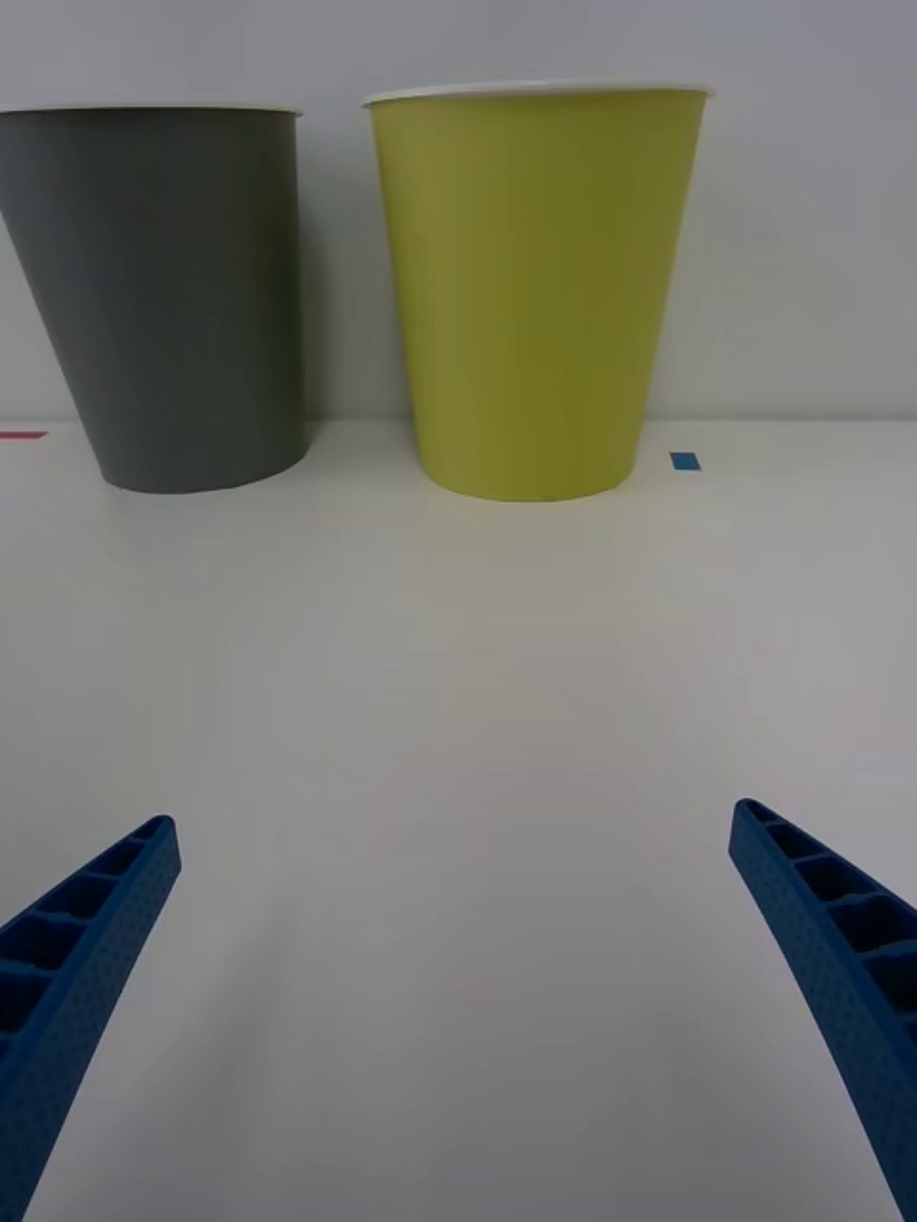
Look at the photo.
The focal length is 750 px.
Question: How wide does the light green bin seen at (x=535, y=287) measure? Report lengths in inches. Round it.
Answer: Roughly 7 inches.

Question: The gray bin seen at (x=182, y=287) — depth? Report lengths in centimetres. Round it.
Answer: Roughly 45 centimetres.

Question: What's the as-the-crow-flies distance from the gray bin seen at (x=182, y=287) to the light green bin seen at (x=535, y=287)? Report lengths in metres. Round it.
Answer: Roughly 0.21 metres.

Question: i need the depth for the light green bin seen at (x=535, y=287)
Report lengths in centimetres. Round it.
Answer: Roughly 42 centimetres.

